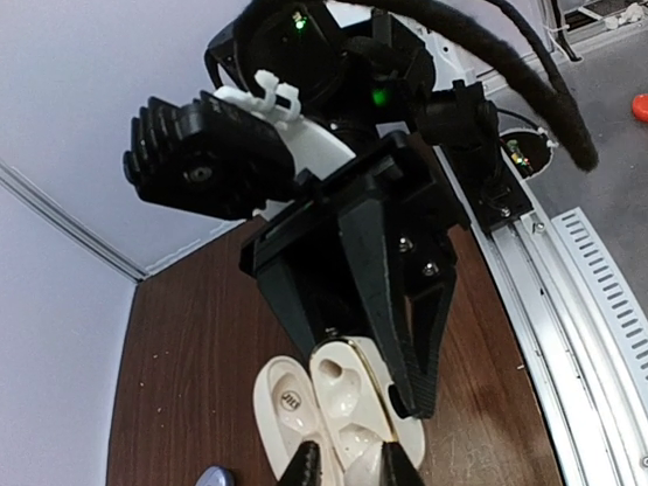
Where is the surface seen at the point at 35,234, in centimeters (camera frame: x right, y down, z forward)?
(-61.3, -2.3, 68.4)

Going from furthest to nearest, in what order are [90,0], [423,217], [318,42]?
[90,0] → [318,42] → [423,217]

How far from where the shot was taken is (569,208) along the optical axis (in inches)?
15.40

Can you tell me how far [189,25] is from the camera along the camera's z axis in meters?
0.51

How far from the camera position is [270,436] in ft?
0.37

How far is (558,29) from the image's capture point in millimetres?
510

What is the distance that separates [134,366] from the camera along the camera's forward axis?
2.230ft

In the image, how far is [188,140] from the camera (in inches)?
4.06

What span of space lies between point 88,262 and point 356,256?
33.52 inches

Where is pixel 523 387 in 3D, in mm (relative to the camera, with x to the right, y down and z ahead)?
(187, 135, 319)

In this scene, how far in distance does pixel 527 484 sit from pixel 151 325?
69.3 centimetres

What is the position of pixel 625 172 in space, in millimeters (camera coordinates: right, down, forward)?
(357, -88, 368)

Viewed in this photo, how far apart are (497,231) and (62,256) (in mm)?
829

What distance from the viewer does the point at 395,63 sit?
9.06 inches

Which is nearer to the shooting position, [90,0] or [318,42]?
[318,42]

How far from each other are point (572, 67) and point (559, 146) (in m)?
0.20

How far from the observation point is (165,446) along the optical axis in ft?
1.70

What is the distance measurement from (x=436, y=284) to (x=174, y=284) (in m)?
0.69

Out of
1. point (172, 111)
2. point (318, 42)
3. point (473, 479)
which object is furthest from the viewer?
point (473, 479)

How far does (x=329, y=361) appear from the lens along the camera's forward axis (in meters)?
0.13

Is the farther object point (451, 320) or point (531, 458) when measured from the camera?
point (451, 320)

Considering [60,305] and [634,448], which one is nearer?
[634,448]

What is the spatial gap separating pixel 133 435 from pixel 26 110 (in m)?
0.62
